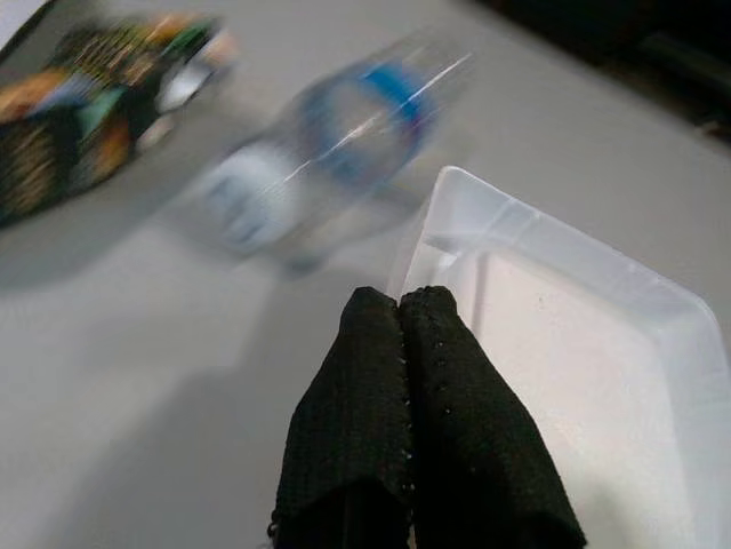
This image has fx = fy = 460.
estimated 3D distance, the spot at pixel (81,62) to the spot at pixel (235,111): 6.5cm
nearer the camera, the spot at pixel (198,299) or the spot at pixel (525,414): the spot at pixel (525,414)
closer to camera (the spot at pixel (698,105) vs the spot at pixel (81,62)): the spot at pixel (81,62)
